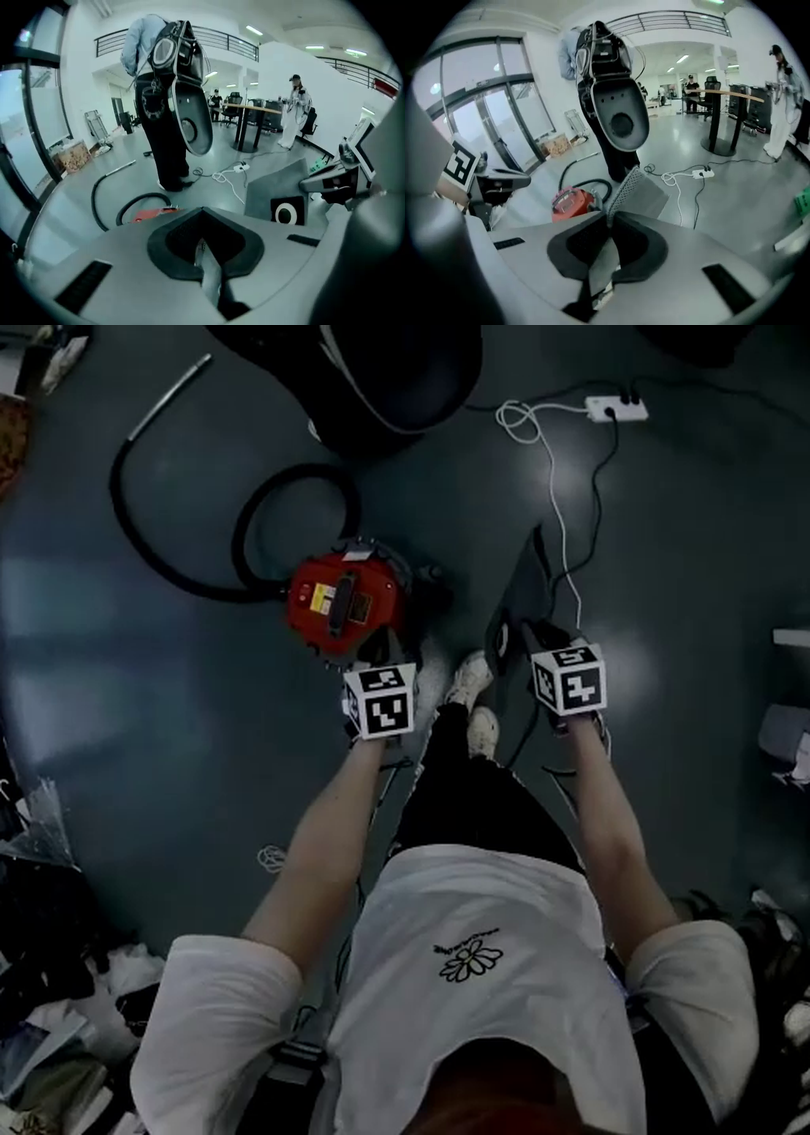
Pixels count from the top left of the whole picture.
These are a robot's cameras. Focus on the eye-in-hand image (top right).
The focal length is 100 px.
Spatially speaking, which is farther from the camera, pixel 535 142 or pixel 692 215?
pixel 535 142

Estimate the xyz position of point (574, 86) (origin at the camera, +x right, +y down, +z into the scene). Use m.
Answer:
(-1.470, -3.182, 3.160)

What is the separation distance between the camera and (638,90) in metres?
0.49

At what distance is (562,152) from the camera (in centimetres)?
274.5

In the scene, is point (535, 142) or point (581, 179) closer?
point (581, 179)

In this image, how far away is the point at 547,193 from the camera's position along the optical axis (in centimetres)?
126.5

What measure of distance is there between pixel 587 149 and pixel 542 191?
1310 millimetres

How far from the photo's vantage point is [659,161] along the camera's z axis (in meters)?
1.09

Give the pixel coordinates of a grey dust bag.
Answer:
(638, 189)

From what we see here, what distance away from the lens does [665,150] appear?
1225mm

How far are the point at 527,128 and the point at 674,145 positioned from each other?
348.6cm

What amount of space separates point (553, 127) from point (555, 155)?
1.07 m

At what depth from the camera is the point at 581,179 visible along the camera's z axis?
50.70 inches

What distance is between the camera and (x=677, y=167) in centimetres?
91.5

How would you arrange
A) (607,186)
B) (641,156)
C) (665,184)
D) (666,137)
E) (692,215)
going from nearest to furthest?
(692,215)
(665,184)
(607,186)
(641,156)
(666,137)

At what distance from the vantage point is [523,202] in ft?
4.07

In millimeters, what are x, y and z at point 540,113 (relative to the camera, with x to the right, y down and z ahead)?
(-2205, -1621, 2440)

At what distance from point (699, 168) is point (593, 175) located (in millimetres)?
1277
